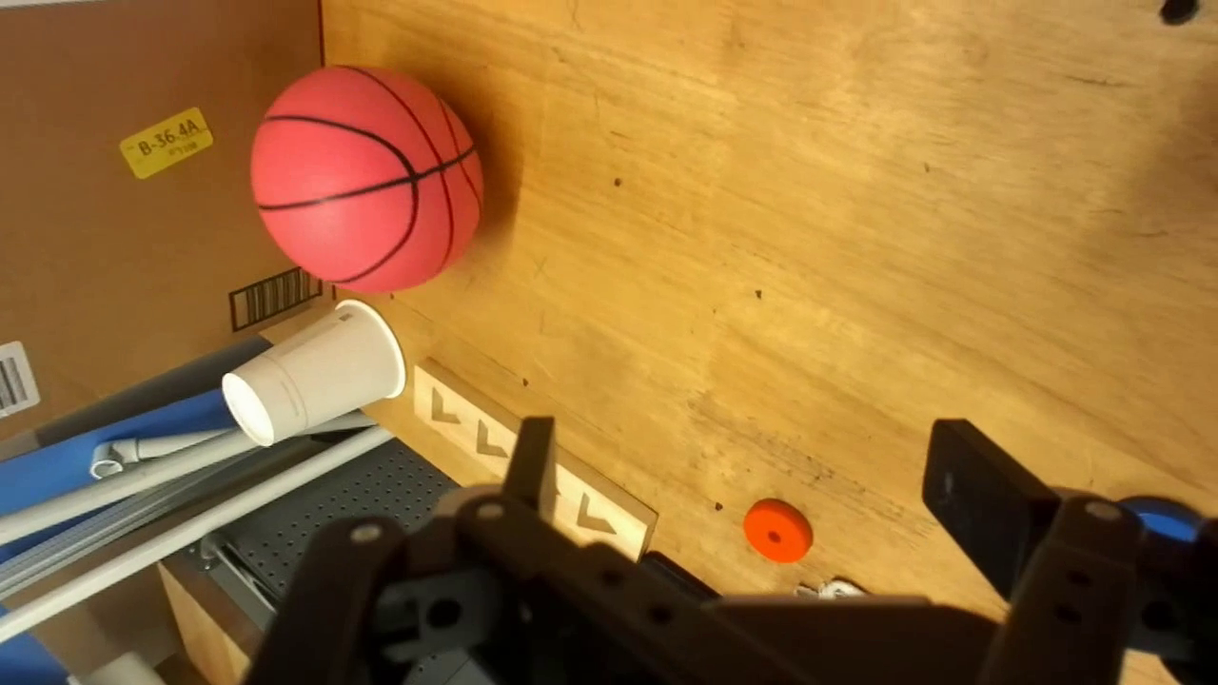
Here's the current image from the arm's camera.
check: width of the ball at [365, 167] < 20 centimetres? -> yes
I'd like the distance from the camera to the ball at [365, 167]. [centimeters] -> 32.9 centimetres
